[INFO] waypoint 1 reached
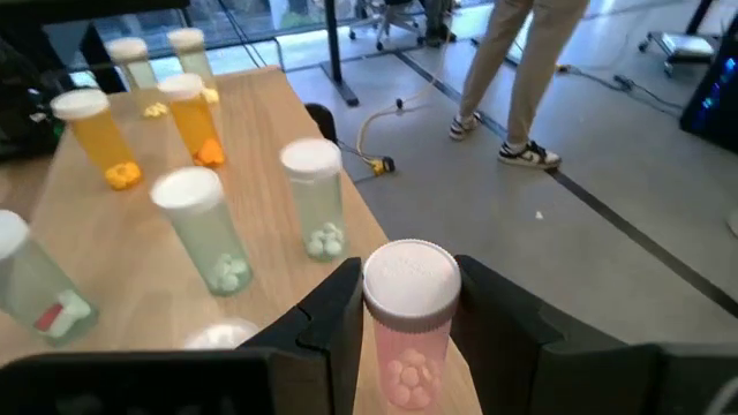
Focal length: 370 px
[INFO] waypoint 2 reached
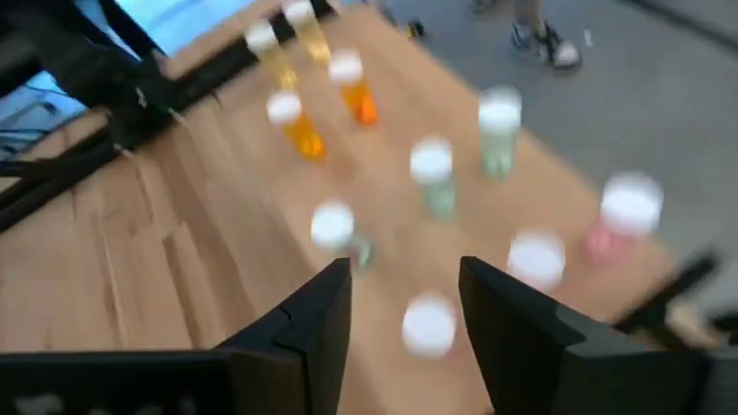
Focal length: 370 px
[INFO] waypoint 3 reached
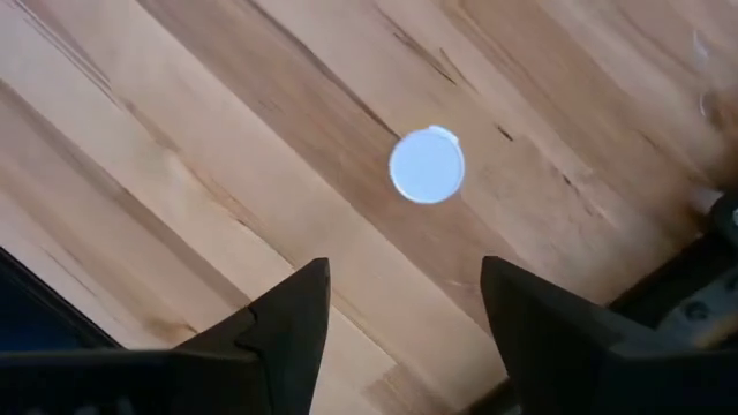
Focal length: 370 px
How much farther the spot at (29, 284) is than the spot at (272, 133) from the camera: 4 centimeters.
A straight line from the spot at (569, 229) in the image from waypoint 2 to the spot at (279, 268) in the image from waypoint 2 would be 33 centimeters long.
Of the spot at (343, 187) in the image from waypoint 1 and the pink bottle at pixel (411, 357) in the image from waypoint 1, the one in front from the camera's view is the pink bottle at pixel (411, 357) in the image from waypoint 1.
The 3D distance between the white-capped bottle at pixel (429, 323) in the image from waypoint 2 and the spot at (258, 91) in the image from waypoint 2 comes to 32 centimeters.
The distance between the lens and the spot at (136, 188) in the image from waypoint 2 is 60 centimeters.
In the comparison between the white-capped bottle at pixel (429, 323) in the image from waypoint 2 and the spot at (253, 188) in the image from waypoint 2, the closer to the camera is the white-capped bottle at pixel (429, 323) in the image from waypoint 2.
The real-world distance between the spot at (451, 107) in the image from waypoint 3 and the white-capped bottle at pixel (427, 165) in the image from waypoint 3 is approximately 7 centimeters.
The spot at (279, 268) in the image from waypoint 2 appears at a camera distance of 46 centimeters.
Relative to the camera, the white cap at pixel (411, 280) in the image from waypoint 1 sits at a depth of 9 centimeters.
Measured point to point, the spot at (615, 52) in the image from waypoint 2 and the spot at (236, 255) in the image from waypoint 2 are 165 centimeters apart.
